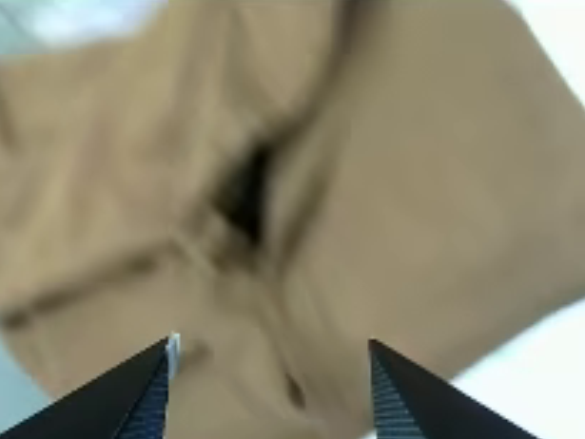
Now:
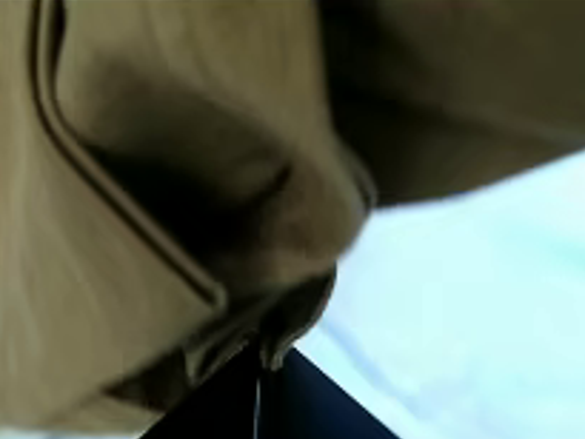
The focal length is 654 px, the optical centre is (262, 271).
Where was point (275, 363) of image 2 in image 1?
on the gripper
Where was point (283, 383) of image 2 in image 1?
on the gripper
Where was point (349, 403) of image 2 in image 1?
on the gripper
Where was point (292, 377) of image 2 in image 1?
on the gripper
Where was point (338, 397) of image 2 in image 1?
on the gripper
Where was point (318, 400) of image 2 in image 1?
on the gripper
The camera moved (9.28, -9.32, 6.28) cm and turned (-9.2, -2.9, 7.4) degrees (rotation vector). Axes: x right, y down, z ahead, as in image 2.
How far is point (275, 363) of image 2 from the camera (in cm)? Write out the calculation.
In image 1: it moves with the camera, so can't triangulate
Depth ≈ 14.9 cm
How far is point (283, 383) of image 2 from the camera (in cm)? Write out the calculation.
In image 1: it moves with the camera, so can't triangulate
Depth ≈ 14.1 cm
